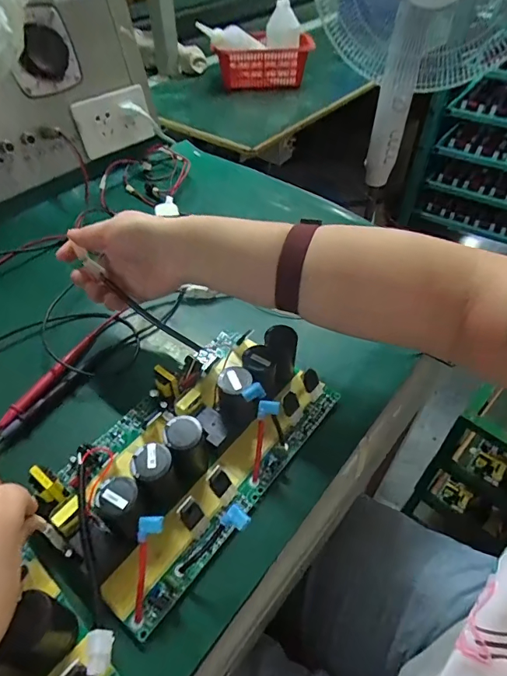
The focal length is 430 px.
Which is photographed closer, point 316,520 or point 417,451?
point 316,520

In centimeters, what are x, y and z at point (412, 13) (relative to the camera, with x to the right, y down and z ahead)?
(23.9, -48.7, 65.2)

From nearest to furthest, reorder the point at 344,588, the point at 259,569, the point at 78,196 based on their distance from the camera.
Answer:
1. the point at 259,569
2. the point at 344,588
3. the point at 78,196

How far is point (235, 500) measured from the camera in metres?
0.337

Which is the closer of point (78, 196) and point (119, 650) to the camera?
point (119, 650)

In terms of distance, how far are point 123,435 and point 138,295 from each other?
13.0 cm

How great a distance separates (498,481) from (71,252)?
74.8cm

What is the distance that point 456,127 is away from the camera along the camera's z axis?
119.0 cm

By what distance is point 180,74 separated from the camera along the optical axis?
0.926 meters

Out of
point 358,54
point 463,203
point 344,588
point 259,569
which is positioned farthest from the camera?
point 463,203

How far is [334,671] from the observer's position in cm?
45.2

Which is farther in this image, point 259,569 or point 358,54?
point 358,54

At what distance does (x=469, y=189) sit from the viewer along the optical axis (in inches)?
49.69

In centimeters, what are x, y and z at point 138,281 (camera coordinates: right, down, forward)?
(-10.5, -5.1, 39.7)

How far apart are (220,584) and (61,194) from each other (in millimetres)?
540

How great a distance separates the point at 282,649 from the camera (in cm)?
47.0

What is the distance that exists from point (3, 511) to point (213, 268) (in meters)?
0.218

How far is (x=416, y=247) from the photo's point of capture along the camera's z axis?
0.321 m

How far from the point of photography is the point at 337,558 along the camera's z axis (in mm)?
502

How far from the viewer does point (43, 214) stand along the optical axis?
575mm

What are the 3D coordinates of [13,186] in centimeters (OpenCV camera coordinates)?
(-30.7, -19.3, 55.5)

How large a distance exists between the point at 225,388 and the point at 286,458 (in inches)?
3.05

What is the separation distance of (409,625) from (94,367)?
0.410 meters
